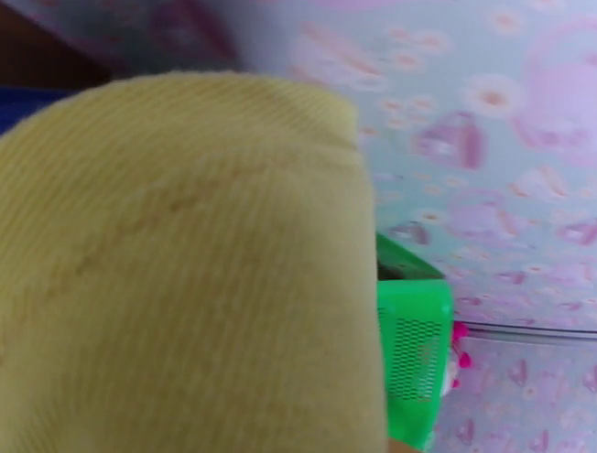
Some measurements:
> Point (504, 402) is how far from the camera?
~72.4 centimetres
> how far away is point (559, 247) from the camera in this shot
~33.1 centimetres
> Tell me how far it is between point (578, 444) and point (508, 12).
~90.4 centimetres
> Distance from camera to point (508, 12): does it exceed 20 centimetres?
no
